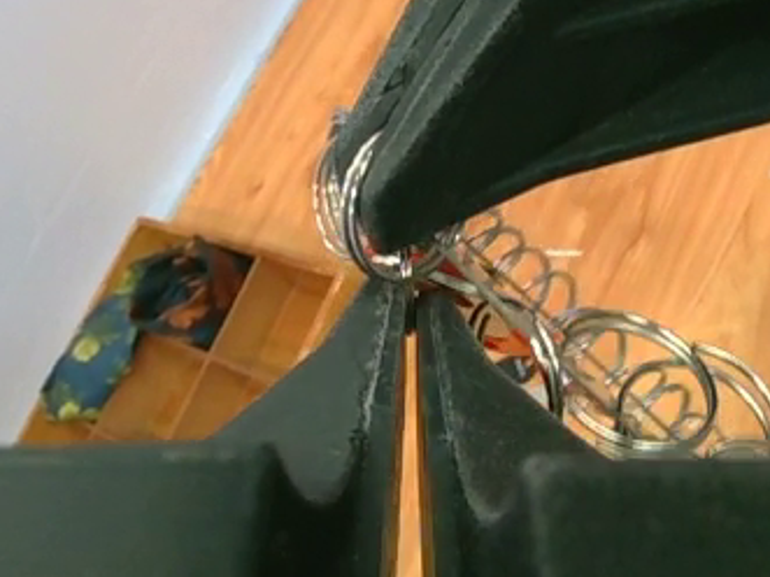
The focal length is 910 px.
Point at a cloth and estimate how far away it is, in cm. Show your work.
Pixel: (175, 294)
Edges: (69, 419), (221, 249)
Apparent span = sqrt((221 - 69)**2 + (419 - 249)**2) = 228 px
True span ~ 17.7 cm
Distance = focal length * true span / apparent span = 910 * 17.7 / 228 = 70.6 cm
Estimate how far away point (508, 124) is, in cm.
12.3
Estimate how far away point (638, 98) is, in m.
0.14
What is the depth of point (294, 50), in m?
0.89
